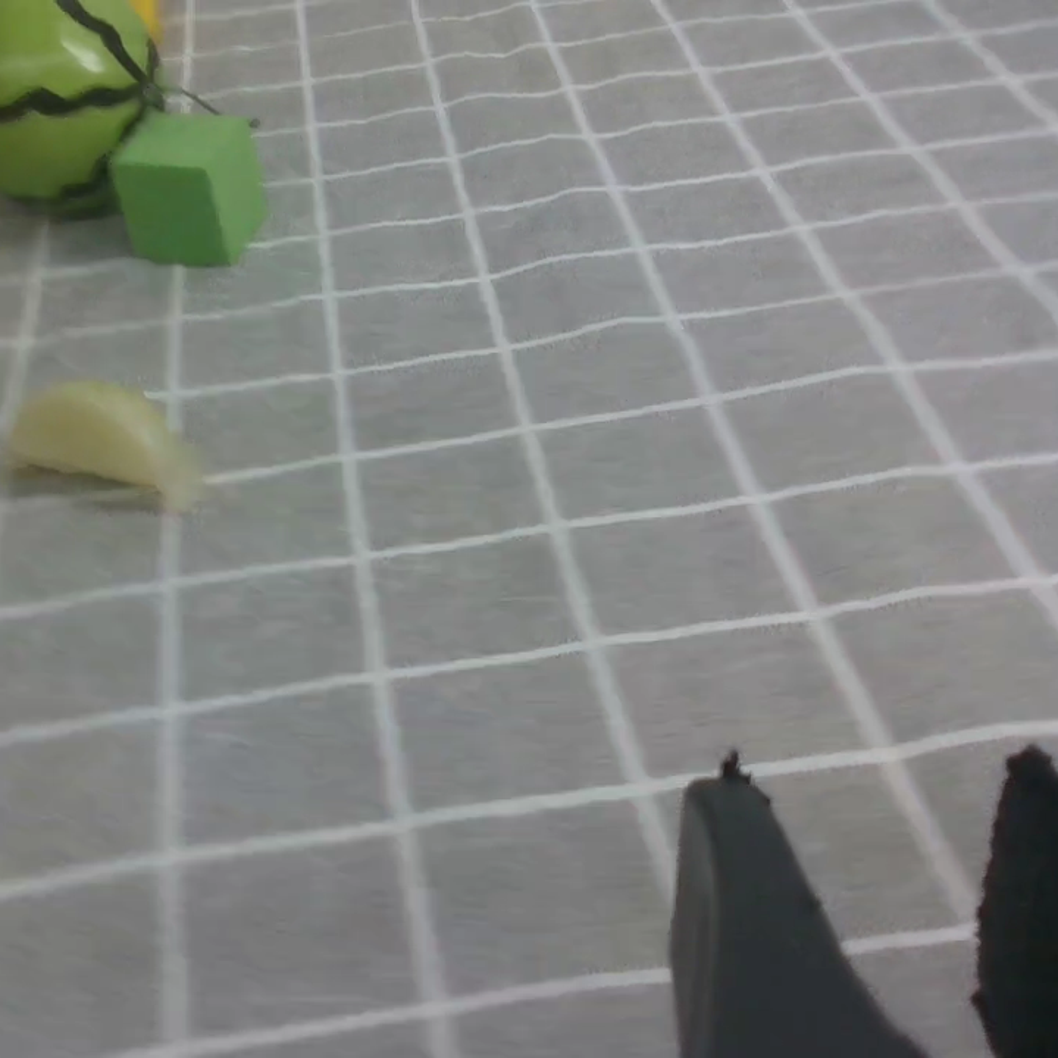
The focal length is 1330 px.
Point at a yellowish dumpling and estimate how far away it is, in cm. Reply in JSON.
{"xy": [103, 437], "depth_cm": 34.7}
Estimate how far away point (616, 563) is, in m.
0.312
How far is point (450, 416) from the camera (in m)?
0.362
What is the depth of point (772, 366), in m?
0.359
